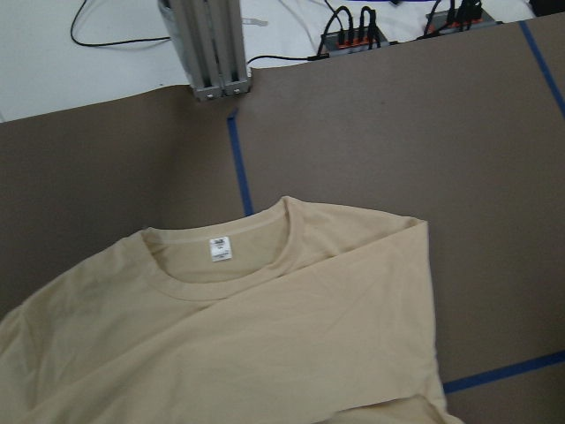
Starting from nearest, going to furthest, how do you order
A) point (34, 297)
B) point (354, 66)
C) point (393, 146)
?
point (34, 297) < point (393, 146) < point (354, 66)

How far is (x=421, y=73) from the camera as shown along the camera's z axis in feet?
1.704

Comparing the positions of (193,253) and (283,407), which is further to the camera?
(193,253)

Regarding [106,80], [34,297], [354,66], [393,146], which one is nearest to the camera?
[34,297]

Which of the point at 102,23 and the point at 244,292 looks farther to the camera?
the point at 102,23

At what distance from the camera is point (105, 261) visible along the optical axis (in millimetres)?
427

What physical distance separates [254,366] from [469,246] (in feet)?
0.866

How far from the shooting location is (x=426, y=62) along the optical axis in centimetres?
52.6

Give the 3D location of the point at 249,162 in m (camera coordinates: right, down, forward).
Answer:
(-0.039, -0.055, 0.471)

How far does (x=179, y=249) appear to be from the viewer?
1.427 feet

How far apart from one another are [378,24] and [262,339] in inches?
19.58

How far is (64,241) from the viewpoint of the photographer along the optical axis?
43.2 cm

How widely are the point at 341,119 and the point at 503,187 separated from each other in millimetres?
205

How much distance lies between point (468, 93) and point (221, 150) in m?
0.317

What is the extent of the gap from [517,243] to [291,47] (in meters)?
0.415

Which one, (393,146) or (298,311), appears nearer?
(298,311)

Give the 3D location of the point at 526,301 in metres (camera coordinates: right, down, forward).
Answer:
(0.260, 0.097, 0.435)

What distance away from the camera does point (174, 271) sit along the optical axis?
0.427 metres

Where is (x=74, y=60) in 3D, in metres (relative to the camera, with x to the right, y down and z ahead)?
(-0.318, -0.229, 0.620)

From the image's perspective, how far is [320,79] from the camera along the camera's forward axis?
0.510 meters

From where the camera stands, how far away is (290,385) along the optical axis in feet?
1.296

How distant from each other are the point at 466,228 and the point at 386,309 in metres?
0.133

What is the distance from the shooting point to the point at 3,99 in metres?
0.581
